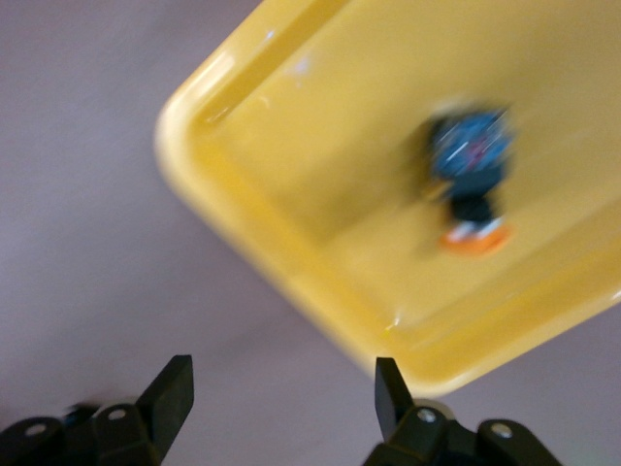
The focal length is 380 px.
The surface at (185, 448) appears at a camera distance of 34.0 cm.
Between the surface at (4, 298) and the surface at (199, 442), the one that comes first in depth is the surface at (4, 298).
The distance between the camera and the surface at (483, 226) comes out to 21.0 cm.
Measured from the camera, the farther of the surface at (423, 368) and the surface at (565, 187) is the surface at (423, 368).
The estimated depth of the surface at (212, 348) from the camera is 28.6 cm.
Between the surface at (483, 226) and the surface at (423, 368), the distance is 12.4 cm.
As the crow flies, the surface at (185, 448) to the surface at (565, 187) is 37.0 cm.
